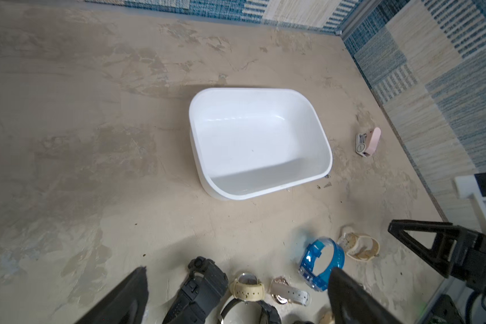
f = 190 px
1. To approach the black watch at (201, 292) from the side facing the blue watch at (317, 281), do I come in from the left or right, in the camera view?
Right
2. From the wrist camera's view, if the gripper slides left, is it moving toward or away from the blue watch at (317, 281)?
Away from
